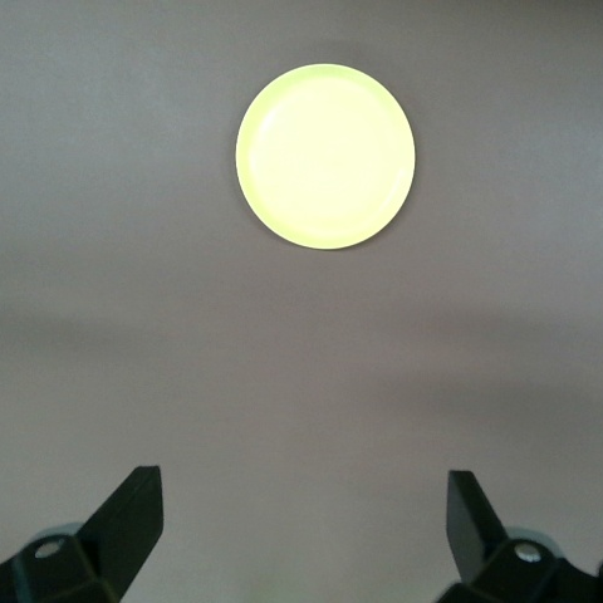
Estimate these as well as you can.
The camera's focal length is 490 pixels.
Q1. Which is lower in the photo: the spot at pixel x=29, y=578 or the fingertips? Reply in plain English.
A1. The spot at pixel x=29, y=578 is lower in the photo.

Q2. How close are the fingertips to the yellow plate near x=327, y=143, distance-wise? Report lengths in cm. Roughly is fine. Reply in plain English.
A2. It measures 42 centimetres.

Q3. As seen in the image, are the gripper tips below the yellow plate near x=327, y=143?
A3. Yes.

